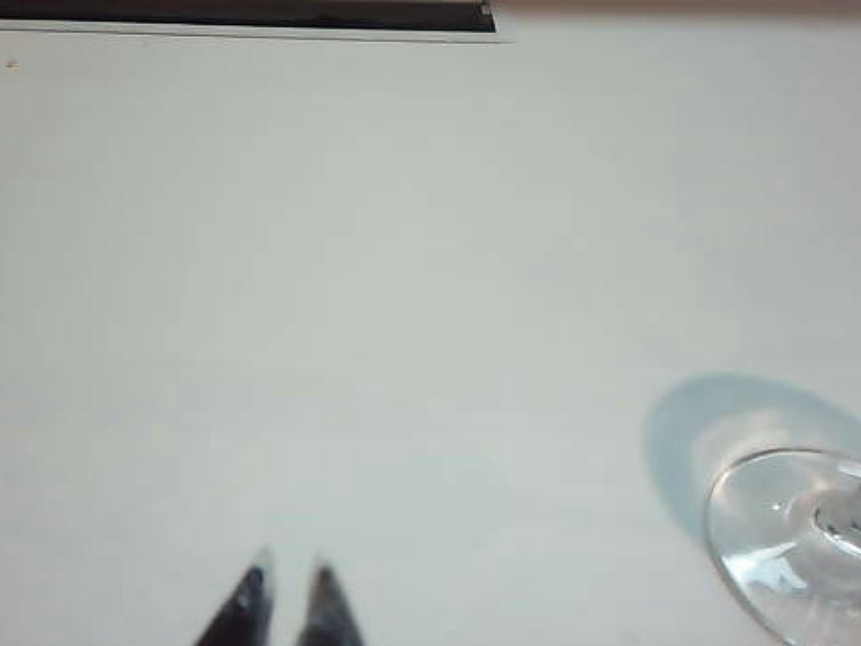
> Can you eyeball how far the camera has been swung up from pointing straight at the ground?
48 degrees.
